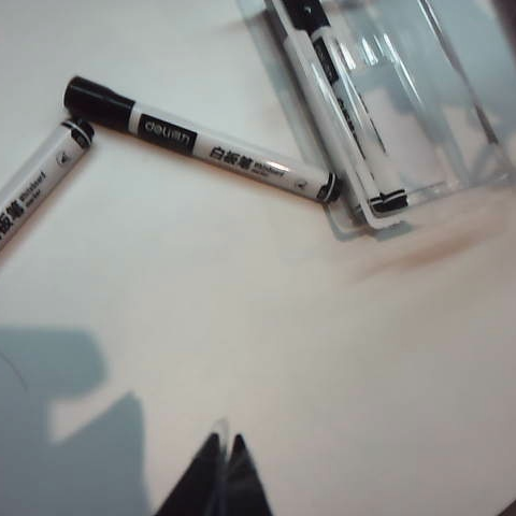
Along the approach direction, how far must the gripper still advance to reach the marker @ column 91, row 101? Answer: 17.7cm from the fingertips.
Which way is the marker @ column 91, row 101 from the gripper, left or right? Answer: My answer: left.
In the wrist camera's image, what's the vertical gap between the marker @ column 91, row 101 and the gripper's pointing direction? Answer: Nudge it 3.2cm up.
